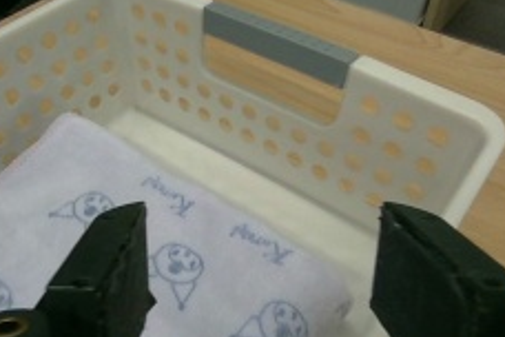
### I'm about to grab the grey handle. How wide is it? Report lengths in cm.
1.5 cm

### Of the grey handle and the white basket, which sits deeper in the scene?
The white basket

